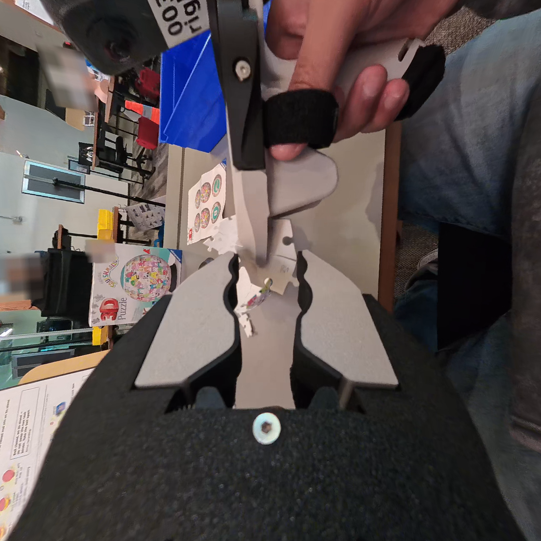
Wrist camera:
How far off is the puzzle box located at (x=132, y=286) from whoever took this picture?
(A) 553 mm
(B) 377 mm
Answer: A
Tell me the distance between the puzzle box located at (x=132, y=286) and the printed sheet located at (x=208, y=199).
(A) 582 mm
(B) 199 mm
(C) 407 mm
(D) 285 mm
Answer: D
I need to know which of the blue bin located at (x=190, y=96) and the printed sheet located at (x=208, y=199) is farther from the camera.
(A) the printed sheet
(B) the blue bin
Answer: A
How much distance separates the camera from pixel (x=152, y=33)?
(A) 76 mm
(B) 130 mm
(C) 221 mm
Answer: B
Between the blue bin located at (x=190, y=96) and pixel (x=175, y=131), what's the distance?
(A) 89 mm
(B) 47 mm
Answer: A
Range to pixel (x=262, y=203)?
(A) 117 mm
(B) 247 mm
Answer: A
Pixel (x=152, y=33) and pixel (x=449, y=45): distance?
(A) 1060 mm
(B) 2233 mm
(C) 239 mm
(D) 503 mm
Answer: A
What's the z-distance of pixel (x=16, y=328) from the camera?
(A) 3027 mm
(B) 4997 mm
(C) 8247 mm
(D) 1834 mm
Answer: B
